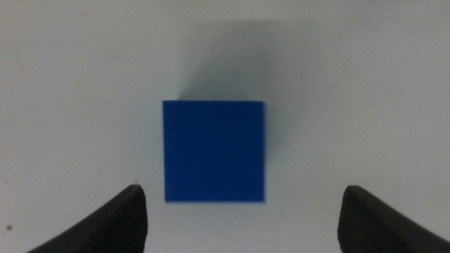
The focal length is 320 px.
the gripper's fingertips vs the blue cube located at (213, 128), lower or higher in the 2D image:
lower
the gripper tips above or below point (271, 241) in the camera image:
above
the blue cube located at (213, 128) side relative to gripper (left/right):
left
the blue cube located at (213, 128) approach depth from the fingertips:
4.1 centimeters
